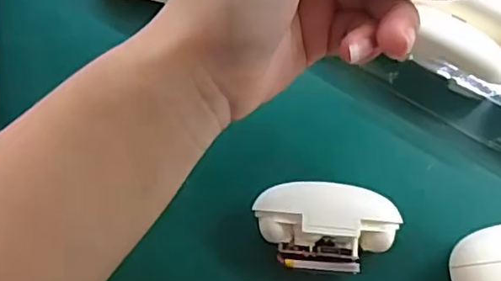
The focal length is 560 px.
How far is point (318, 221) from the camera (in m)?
0.25
